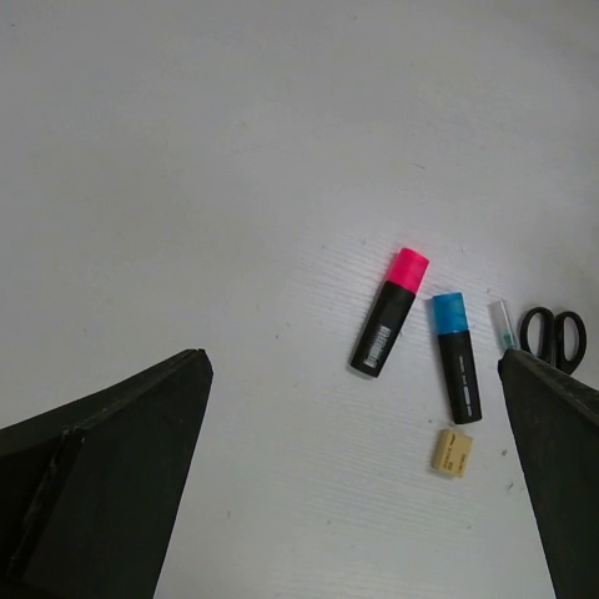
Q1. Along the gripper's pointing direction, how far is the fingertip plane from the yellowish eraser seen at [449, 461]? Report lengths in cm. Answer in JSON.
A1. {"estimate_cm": 6.1}

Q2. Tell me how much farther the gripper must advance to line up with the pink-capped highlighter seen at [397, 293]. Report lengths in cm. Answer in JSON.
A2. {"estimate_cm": 16.5}

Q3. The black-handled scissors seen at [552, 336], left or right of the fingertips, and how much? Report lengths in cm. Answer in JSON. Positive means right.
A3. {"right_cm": 16.1}

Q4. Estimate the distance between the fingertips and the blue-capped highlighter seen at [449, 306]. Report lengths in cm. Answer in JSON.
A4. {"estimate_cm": 25.1}

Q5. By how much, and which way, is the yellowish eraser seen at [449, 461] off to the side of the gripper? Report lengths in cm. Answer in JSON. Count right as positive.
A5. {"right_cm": 6.4}

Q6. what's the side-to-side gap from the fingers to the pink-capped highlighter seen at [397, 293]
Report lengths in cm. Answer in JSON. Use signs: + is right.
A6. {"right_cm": 2.4}

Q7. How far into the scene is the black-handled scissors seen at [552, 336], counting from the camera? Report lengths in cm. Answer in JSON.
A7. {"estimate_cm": 42.2}

